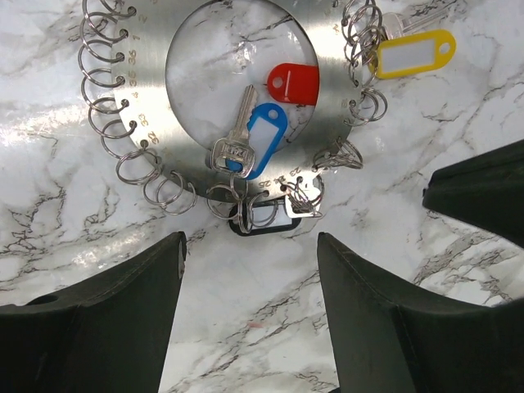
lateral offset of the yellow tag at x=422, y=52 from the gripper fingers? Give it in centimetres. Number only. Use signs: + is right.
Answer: +10.1
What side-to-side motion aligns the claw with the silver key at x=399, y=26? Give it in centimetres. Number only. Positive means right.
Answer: +8.9
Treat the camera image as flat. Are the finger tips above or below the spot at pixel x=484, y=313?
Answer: above
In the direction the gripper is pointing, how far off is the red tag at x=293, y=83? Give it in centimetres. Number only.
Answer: 9.0
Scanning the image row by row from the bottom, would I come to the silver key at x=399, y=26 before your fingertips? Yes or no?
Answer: no
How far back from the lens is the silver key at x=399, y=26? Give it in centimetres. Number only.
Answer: 19.4
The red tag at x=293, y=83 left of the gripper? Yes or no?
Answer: no
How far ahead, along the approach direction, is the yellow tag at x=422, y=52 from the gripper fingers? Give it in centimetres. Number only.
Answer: 10.8
